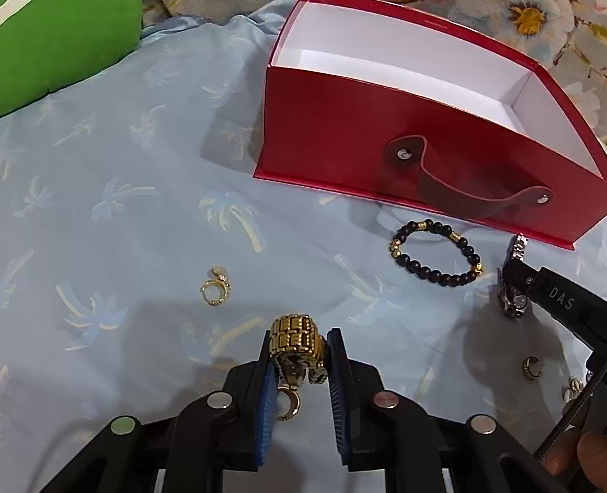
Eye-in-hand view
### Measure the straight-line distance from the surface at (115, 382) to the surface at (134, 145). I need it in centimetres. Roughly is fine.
19

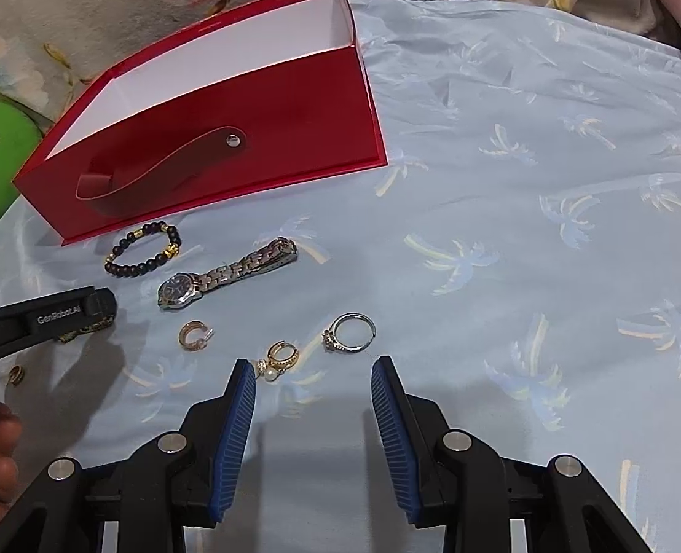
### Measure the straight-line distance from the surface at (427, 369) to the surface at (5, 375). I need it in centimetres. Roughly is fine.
31

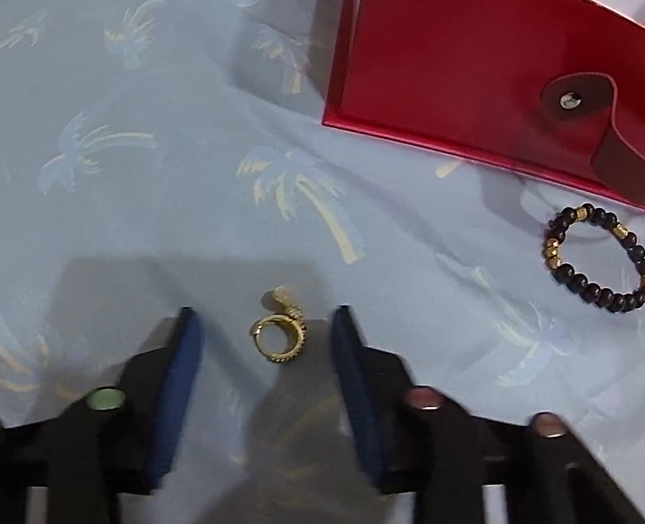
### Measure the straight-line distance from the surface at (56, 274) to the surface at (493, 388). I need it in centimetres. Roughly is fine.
15

